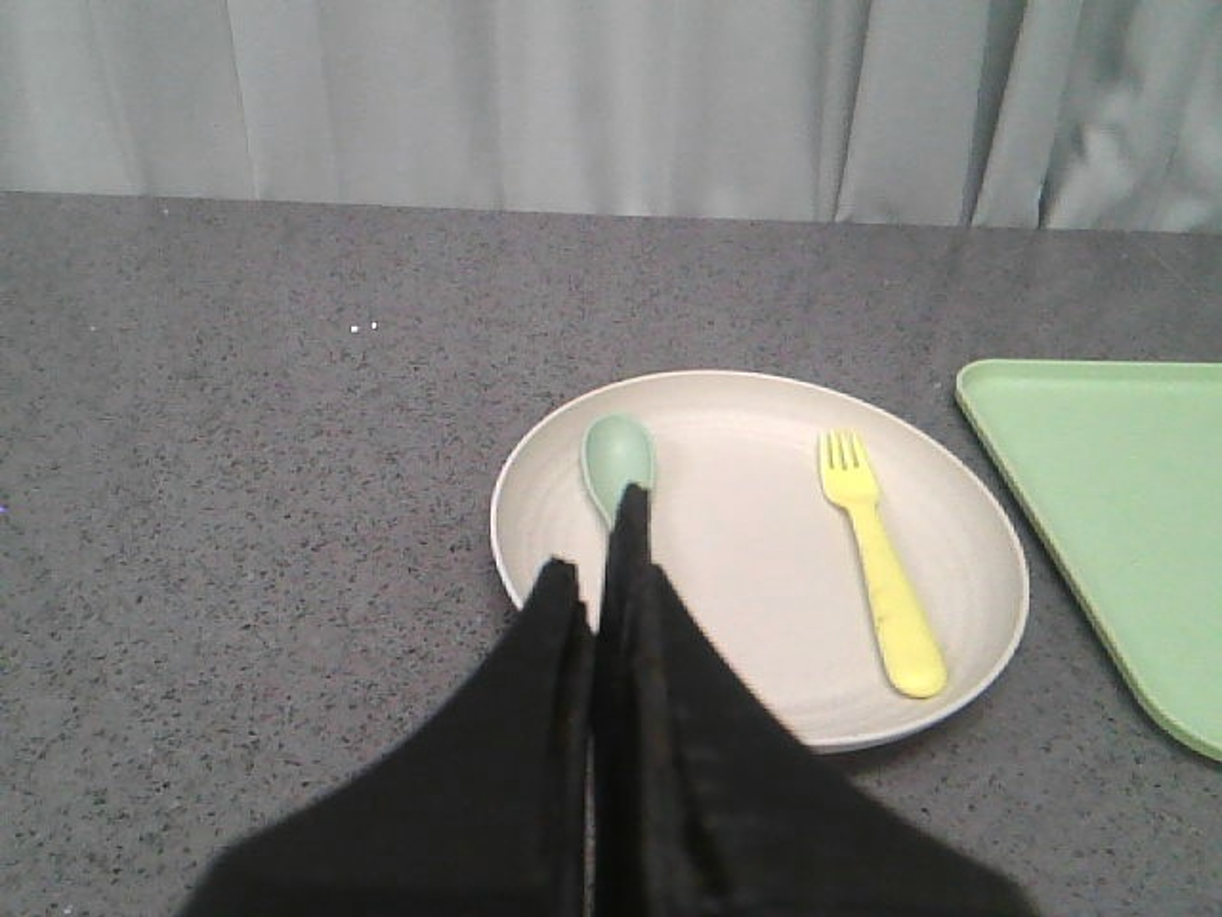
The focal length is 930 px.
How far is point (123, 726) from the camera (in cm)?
33.9
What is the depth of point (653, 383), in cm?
48.7
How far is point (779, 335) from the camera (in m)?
0.591
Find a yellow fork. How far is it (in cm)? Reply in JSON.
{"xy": [879, 566], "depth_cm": 40.9}
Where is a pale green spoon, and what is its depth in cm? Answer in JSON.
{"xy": [619, 459], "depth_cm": 44.7}
